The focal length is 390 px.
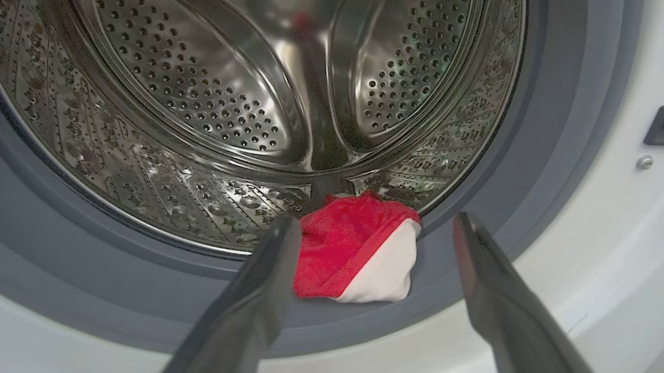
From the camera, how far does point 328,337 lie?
0.248 meters

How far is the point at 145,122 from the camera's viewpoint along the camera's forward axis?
0.545 meters

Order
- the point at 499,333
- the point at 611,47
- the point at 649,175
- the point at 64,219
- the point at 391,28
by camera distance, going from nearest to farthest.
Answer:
the point at 499,333 < the point at 611,47 < the point at 649,175 < the point at 64,219 < the point at 391,28

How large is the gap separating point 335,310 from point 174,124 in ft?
1.370

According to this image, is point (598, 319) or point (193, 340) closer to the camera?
point (193, 340)

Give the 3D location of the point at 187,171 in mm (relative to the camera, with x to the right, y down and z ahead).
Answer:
(-190, -19, 548)

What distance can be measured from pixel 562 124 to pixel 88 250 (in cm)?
26.9

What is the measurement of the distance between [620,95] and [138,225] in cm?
31.0

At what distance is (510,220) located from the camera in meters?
0.206

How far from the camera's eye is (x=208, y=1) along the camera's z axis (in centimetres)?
47.5

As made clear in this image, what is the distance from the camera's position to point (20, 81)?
39.3cm

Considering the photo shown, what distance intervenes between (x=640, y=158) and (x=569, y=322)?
0.407 ft

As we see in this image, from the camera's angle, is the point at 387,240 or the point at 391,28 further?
the point at 391,28

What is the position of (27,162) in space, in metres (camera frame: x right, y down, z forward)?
(-0.176, -0.014, 0.244)

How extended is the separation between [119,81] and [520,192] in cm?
51.6

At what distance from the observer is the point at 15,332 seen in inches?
8.90

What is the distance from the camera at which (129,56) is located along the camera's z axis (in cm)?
51.9

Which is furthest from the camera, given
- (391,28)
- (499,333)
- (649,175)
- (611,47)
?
(391,28)

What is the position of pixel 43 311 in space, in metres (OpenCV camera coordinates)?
(-0.148, 0.065, 0.217)

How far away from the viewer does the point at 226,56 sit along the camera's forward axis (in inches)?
20.26

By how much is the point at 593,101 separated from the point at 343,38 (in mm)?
371

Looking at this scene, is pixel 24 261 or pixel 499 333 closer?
pixel 499 333

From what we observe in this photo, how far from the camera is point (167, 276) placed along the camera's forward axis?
26.7cm
